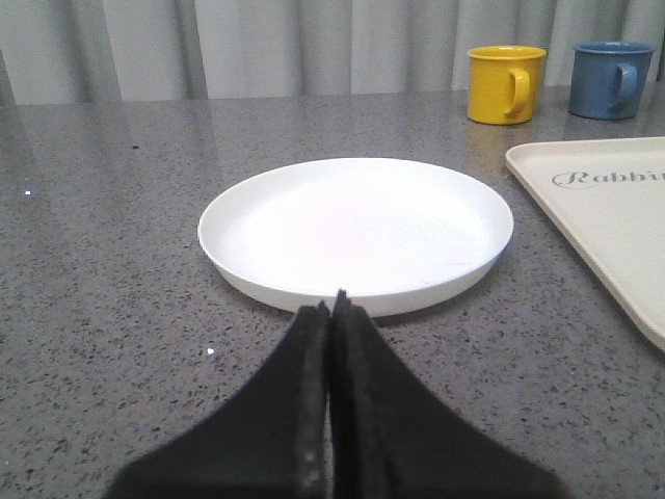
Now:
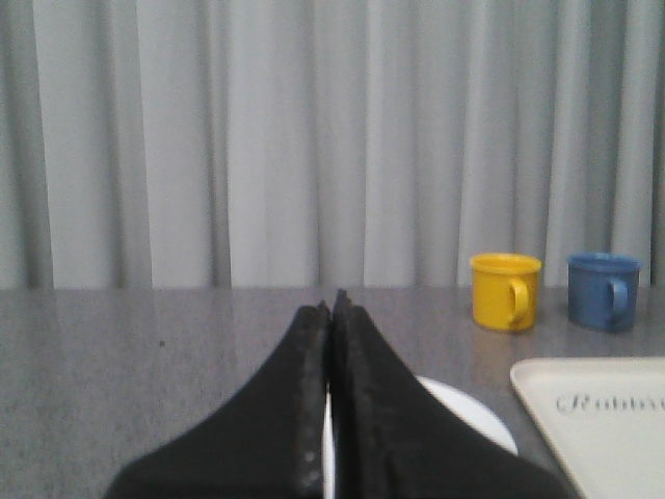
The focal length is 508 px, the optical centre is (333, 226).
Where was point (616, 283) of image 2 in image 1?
[626, 68]
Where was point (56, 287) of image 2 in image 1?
[18, 103]
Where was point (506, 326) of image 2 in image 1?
[502, 119]
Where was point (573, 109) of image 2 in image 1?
out of view
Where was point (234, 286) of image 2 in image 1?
[210, 97]
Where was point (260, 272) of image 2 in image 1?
[238, 81]
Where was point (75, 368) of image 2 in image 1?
[44, 170]
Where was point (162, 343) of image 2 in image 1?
[136, 147]
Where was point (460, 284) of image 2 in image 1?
[455, 87]
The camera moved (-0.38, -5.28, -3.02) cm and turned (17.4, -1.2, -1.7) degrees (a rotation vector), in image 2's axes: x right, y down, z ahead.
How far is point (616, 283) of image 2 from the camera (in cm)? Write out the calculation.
Same point in image 1: (626, 68)
Lens distortion: small
Without the rotation = (626, 68) rotated by (-17.4, 1.2, 1.7) degrees = (630, 235)
Disparity in y = 235 - 283 = -48 px
Pixels from centre = 235 - 226 = 9 px
Depth = (focal length * move down - pixels from centre * move ahead) / disparity = (508 * (-5.28) - 9 * (-3.02)) / (-48) = (-2682.24 - (-27.18)) / (-48) = -2655.06 / (-48) = 55.3 cm
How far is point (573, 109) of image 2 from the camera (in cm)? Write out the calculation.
Same point in image 1: out of view, so can't triangulate
Estimated depth: about 70.7 cm
